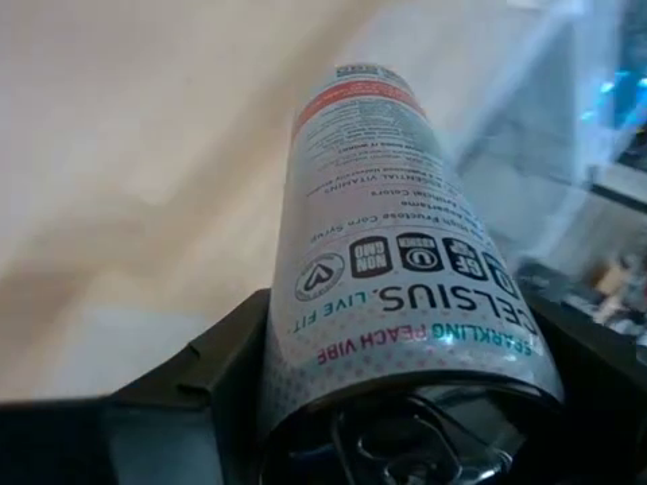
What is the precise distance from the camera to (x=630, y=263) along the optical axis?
3235mm

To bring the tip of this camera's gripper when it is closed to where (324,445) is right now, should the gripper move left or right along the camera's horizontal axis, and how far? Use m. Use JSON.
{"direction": "left", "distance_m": 0.018}

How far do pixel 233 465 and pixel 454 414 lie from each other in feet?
0.125

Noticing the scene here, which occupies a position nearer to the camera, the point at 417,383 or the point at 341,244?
the point at 417,383

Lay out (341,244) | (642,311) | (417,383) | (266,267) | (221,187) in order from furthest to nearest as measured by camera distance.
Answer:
(642,311) > (266,267) > (221,187) > (341,244) > (417,383)

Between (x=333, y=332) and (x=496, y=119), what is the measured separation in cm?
54.1

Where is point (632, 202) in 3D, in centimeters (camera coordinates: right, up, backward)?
(238.6, 30.7, -320.1)

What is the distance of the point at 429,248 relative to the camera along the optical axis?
3.23 inches

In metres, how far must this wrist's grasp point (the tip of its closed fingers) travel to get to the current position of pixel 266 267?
0.299

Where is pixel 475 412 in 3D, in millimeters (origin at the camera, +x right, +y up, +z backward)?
(23, -26, -66)

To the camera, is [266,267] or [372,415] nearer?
[372,415]

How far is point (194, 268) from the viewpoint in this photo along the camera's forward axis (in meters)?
0.347

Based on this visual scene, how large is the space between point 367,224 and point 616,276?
12.993 ft

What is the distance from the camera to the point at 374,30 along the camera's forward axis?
0.351 m

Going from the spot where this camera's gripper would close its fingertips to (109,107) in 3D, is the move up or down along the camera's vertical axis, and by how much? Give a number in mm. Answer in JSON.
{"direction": "up", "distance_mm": 94}

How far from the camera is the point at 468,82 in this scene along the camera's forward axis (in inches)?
18.39

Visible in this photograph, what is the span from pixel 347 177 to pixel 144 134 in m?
0.210

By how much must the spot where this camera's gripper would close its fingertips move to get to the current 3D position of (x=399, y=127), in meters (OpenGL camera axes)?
(0.004, 0.051, -0.015)

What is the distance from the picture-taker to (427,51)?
0.403 m

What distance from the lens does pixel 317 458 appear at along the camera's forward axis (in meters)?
0.070

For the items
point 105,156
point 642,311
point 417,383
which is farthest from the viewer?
point 642,311

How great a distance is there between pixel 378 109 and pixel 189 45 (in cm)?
18.3

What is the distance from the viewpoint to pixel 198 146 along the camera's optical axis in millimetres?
301

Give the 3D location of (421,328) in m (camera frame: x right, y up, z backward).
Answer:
(0.015, -0.013, -0.067)

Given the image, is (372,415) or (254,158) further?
(254,158)

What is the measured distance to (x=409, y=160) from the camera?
10.9 centimetres

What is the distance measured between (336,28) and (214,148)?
0.128 metres
